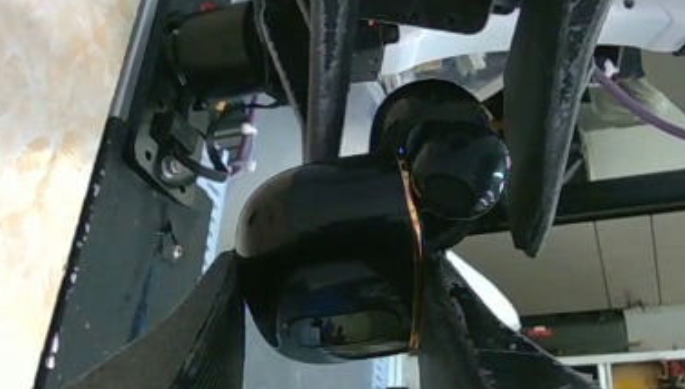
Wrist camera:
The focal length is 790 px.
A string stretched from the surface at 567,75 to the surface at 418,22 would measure 7 centimetres.
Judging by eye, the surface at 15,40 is 39 centimetres from the camera.
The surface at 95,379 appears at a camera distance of 9 centimetres.
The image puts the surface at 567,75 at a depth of 15 centimetres.
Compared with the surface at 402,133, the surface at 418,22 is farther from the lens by 7 centimetres.
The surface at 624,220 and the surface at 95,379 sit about 470 centimetres from each other.
